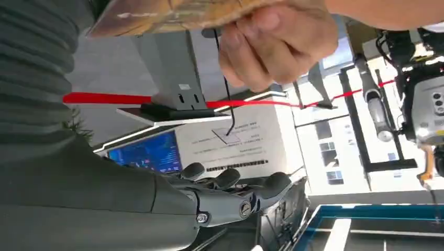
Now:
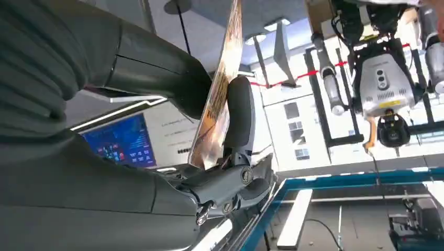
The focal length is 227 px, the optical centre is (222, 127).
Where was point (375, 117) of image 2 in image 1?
[431, 146]
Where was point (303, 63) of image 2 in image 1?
[339, 83]
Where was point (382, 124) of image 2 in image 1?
[441, 153]
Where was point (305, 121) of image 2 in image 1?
[338, 141]
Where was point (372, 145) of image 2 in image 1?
[429, 177]
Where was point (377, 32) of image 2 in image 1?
[431, 52]
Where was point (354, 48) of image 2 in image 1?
[403, 70]
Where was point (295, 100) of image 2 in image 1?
[328, 120]
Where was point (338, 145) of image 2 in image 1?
[379, 171]
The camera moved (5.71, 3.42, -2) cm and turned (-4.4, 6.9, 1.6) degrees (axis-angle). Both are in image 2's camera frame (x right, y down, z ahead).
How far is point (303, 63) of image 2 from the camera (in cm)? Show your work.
Same point in image 1: (339, 83)
Lens distortion: small
With the camera's turn undone = (339, 83) rotated by (4.4, -6.9, -1.6) degrees = (307, 65)
Disparity in x = 307 - 303 = 4 px, too small to triangulate
Estimated depth ≈ 530.0 cm
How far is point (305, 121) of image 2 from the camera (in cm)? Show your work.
Same point in image 1: (338, 141)
Lens distortion: small
With the camera's turn undone = (338, 141) rotated by (4.4, -6.9, -1.6) degrees = (305, 121)
Disparity in x = 305 - 305 = 0 px, too small to triangulate
Estimated depth ≈ 536.1 cm
